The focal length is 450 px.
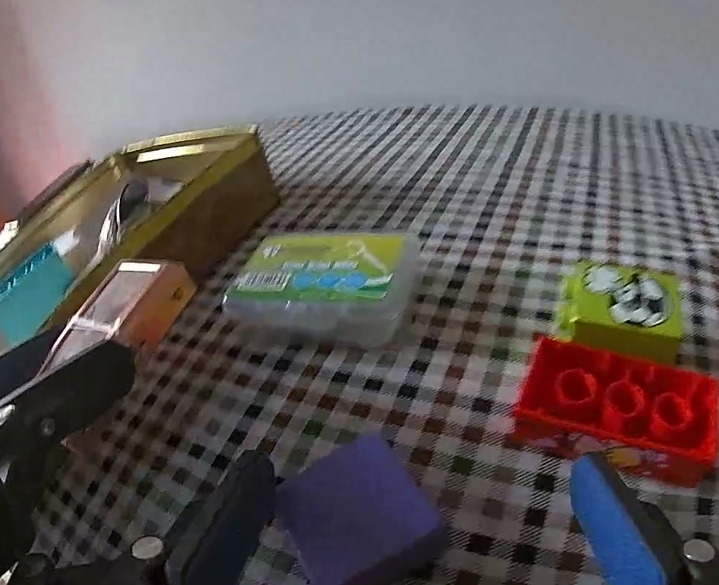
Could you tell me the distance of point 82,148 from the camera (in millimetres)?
629

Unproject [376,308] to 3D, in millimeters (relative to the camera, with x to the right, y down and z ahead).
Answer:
(6, 6, 162)

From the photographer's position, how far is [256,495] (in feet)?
0.298

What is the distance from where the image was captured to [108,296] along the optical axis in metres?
0.149

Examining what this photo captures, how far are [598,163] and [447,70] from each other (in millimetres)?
177

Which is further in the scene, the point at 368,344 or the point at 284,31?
the point at 284,31

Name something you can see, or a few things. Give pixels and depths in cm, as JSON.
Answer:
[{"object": "green-labelled plastic case", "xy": [324, 287], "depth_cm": 17.4}, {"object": "red brick", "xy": [621, 407], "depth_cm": 11.4}, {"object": "green brick", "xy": [625, 300], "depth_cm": 12.7}, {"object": "purple block", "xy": [360, 533], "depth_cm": 10.2}]

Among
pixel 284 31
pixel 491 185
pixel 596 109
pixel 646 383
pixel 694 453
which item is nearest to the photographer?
pixel 694 453

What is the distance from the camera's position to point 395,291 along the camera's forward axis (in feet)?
0.548

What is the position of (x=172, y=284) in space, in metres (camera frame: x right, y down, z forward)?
(-0.065, -0.004, 0.147)

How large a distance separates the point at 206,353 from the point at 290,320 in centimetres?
5.2

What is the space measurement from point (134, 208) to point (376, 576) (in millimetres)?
230

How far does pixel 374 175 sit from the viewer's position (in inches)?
11.65

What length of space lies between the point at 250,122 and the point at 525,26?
0.316 metres

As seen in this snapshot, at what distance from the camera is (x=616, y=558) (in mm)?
67

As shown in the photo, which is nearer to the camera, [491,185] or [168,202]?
[168,202]

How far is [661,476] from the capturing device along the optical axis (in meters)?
0.101

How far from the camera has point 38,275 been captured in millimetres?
227
